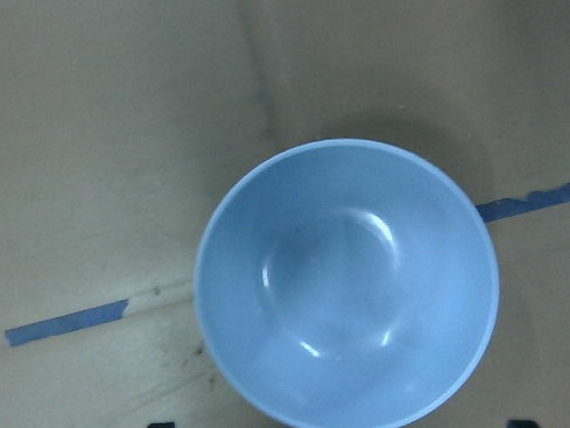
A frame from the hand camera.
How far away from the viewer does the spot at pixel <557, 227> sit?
roughly 284 mm
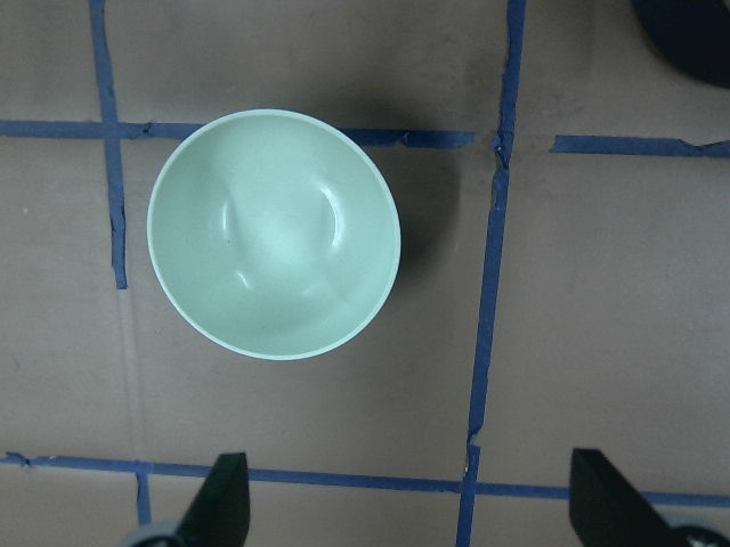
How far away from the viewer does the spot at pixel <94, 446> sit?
roughly 385 mm
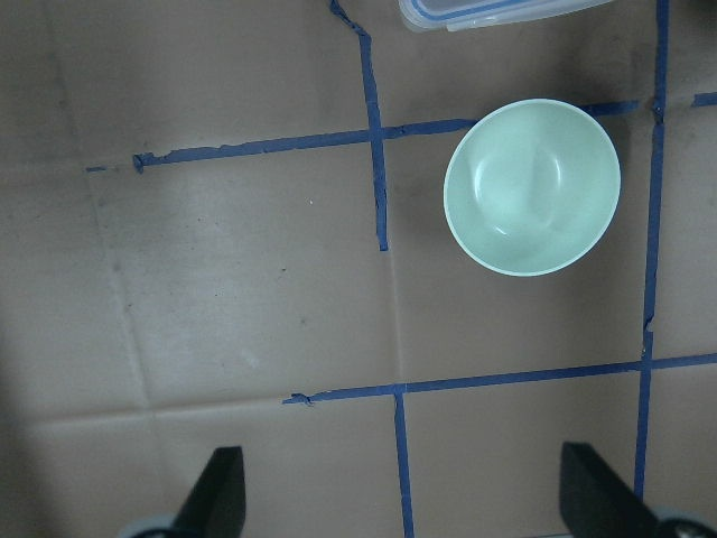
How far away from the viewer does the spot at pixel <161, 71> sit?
roughly 423 mm
